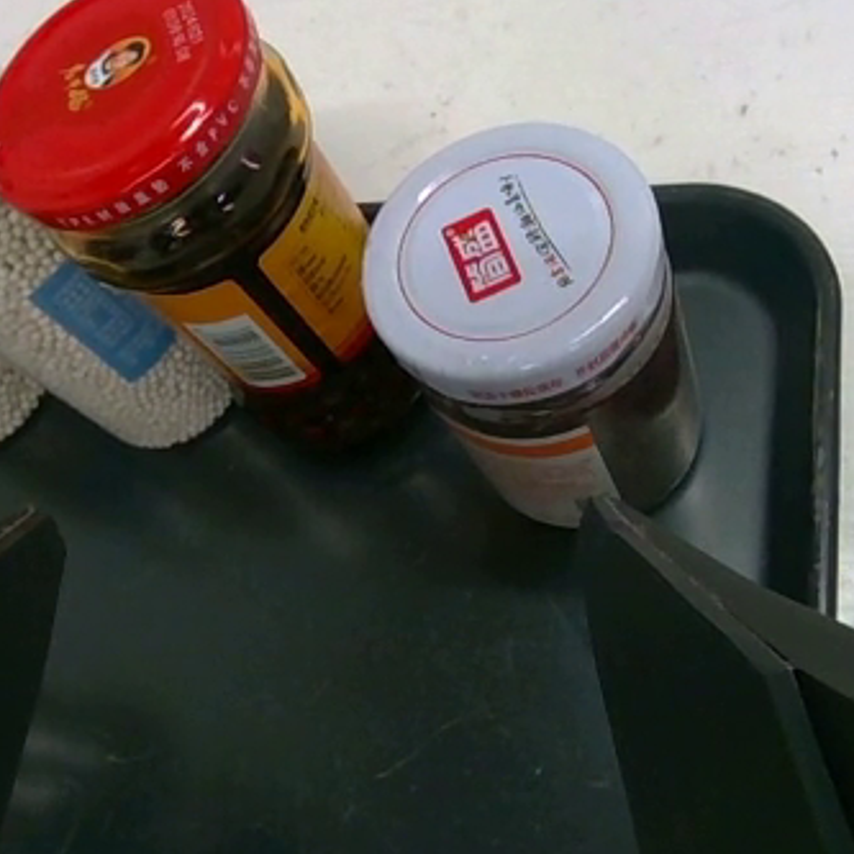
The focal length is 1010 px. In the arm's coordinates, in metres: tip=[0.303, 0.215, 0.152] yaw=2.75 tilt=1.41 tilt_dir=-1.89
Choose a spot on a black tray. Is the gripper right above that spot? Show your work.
Black tray: pixel (321, 773)
Going straight down, the gripper lands at: (537, 710)
Offset right in the picture ≈ -0.059 m
Offset up in the picture ≈ -0.011 m
Picture right, in the arm's axes = (cos(yaw), sin(yaw)) = (cos(2.75), sin(2.75)) = (-0.924, 0.382)
Picture up, in the arm's axes = (-sin(yaw), cos(yaw)) = (-0.382, -0.924)
Move = offset right · picture right + offset up · picture up = -0.059 · (-0.924, 0.382) + (-0.011) · (-0.382, -0.924) = (0.059, -0.012) m
Goal = tip + move = (0.303, 0.215) + (0.059, -0.012) = (0.362, 0.203) m
Length of the move = √(0.059² + (-0.012)²) = 0.060 m
Lined up (within 0.02 m)? 0.060 ≥ 0.02, so no
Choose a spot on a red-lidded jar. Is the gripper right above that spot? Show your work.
Red-lidded jar: pixel (144, 129)
Going straight down, the gripper lands at: (537, 710)
Offset right in the picture ≈ -0.035 m
Offset up in the picture ≈ 0.086 m
Picture right, in the arm's axes = (cos(yaw), sin(yaw)) = (cos(2.75), sin(2.75)) = (-0.924, 0.382)
Picture up, in the arm's axes = (-sin(yaw), cos(yaw)) = (-0.382, -0.924)
Move = offset right · picture right + offset up · picture up = -0.035 · (-0.924, 0.382) + 0.086 · (-0.382, -0.924) = (-0.001, -0.093) m
Goal = tip + move = (0.303, 0.215) + (-0.001, -0.093) = (0.302, 0.122) m
Length of the move = √((-0.001)² + (-0.093)²) = 0.093 m
Lined up (within 0.02 m)? 0.093 ≥ 0.02, so no
